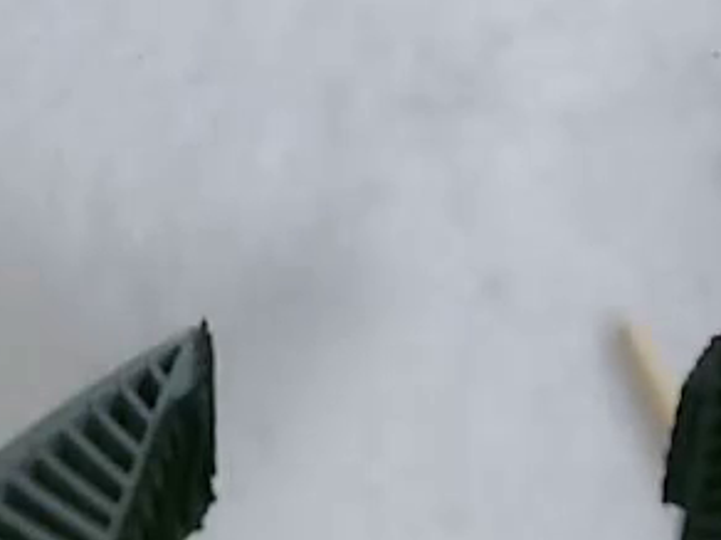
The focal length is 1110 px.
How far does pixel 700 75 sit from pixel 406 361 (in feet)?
0.251

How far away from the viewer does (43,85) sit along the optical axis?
212 millimetres

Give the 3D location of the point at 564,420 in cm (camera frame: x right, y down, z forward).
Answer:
(3.3, 2.4, 19.1)

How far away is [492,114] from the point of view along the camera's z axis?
207 mm

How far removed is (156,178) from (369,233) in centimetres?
4.1

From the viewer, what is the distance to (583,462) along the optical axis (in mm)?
189

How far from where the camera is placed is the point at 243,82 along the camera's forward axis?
21.1 cm

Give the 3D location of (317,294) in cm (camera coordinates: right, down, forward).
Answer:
(-0.8, 0.4, 19.8)

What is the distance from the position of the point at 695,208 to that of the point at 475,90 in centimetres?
4.4

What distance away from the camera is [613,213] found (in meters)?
0.201

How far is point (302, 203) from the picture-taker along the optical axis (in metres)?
0.203

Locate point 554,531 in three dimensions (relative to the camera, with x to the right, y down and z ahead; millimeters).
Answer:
(30, 41, 185)

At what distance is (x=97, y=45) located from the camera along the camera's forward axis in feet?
0.704

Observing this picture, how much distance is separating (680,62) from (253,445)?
105 millimetres

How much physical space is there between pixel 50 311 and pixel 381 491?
0.217 feet

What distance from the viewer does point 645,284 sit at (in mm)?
197

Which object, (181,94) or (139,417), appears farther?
(181,94)

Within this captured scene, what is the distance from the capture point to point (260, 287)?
19.9 cm

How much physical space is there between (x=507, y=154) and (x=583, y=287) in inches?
1.09

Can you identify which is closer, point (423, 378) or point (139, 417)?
point (139, 417)
